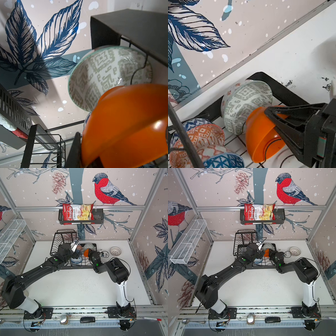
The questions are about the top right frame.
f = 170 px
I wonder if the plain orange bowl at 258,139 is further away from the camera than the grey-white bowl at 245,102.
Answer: No
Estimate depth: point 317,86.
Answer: 45.9 cm
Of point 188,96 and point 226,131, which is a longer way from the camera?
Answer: Point 188,96
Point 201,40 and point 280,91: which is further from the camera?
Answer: Point 201,40
